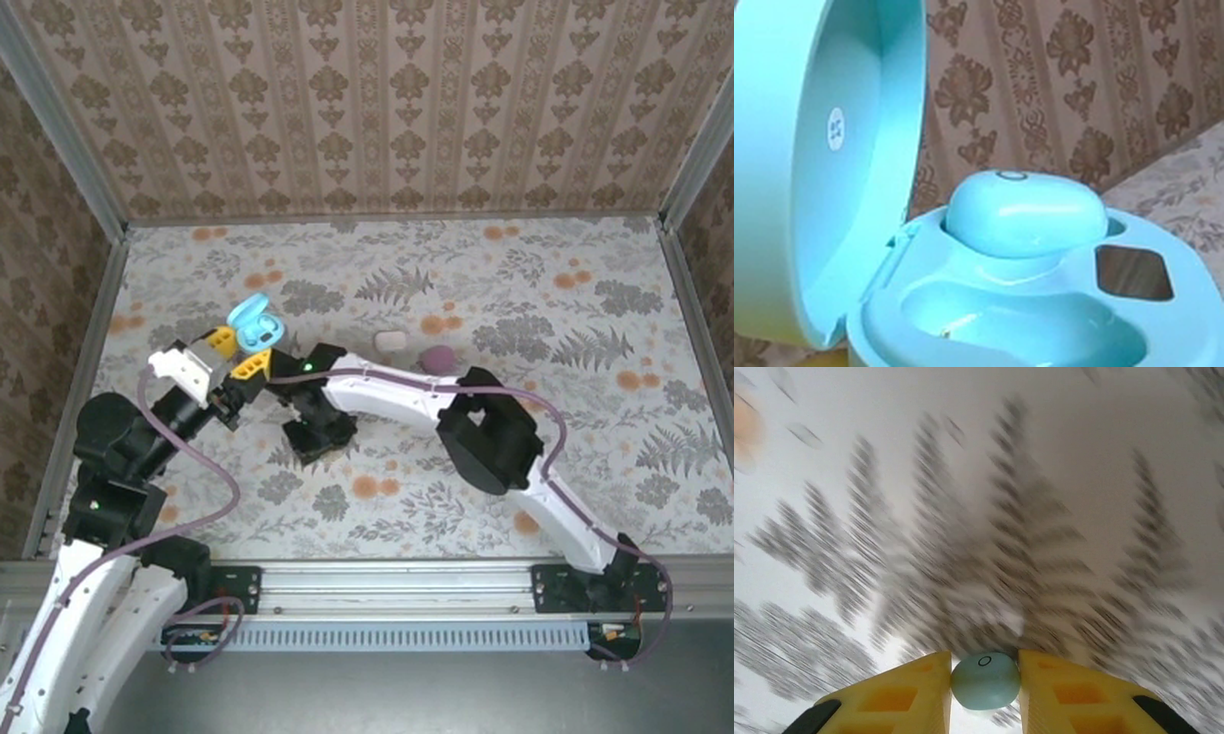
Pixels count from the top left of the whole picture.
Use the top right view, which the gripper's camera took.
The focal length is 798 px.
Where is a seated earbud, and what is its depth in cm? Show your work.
Pixel: (1018, 221)
Edges: (945, 215), (1106, 215)
Size in the image = 1106 − 945 = 161 px
True size ≈ 2.0 cm
Depth = focal length × true size ÷ size in the image = 798 × 2.0 ÷ 161 = 9.9 cm
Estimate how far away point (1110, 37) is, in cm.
88.5
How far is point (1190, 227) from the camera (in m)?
0.763
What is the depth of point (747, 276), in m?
0.067
